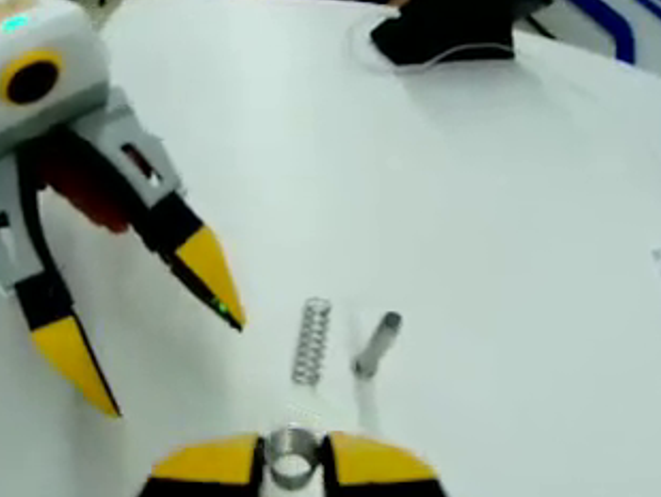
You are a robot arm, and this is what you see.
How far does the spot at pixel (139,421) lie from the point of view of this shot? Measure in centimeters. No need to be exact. ~22 cm
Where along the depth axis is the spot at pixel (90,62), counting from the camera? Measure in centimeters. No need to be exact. ~15 cm
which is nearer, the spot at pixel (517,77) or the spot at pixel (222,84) the spot at pixel (222,84)
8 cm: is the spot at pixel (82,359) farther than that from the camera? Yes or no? yes
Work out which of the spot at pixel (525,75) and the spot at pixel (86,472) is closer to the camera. the spot at pixel (86,472)
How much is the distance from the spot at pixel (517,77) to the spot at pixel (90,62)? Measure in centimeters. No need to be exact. ~56 cm
